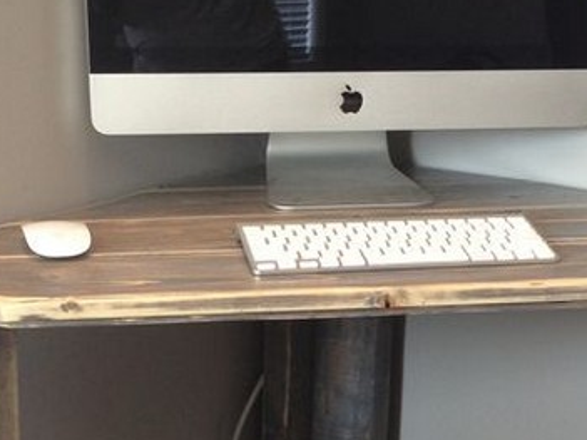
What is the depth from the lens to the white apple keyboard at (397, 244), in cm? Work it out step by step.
Edge pixels: (242, 250), (542, 236)
True span across the view: about 28.5 cm
Apparent span = sqrt((542 - 242)^2 + (250 - 236)^2) = 300 px
Focal length: about 1490 px
Depth = focal length * true span / apparent span = 1490 * 28.5 / 300 = 141.6 cm
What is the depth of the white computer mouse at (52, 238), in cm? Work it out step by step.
Edge pixels: (23, 239), (92, 239)
True span across the view: about 6.4 cm
Apparent span = 92 - 23 = 69 px
Depth = focal length * true span / apparent span = 1490 * 6.4 / 69 = 138.2 cm
